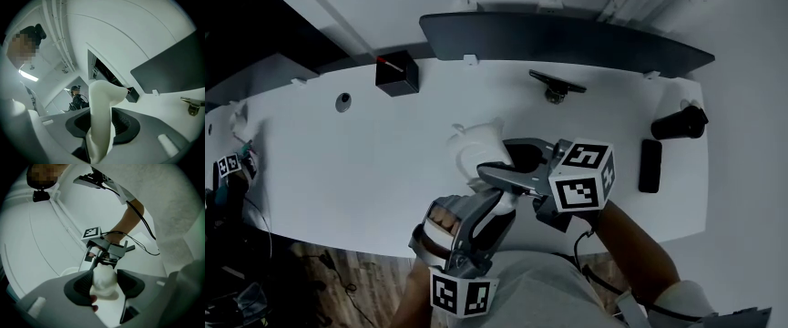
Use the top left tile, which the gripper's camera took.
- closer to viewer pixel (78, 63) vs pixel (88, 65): pixel (88, 65)
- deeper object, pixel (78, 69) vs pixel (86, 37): pixel (78, 69)
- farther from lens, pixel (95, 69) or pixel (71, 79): pixel (71, 79)
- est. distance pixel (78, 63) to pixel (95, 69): 3.9 ft
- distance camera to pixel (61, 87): 7.5 ft
